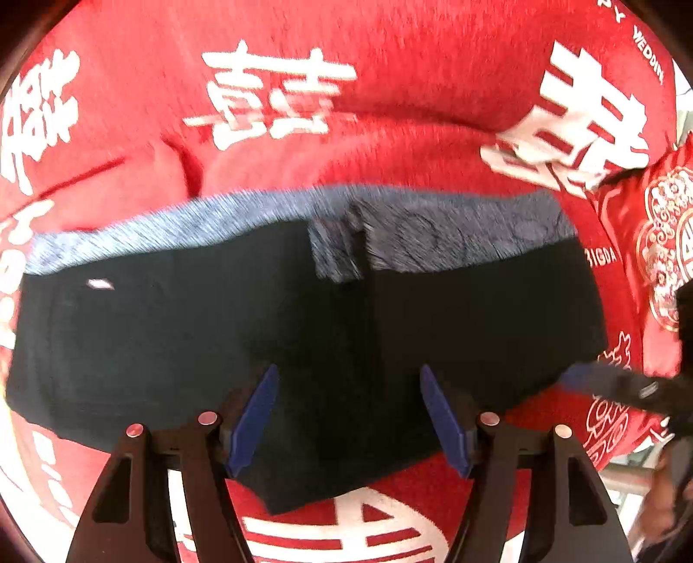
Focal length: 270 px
Q: Guess how far the spot at [469, 297] is from the lens. (Unit: cm) Leave out the unit.
A: 16.8
Q: Taking the spot at [171, 355] as the closer one, how much farther is the spot at [374, 157], in cm? Leave out the unit.
A: 7.4
Q: How far back from the lens is the spot at [272, 340], in cm? Leave out the unit.
A: 16.1
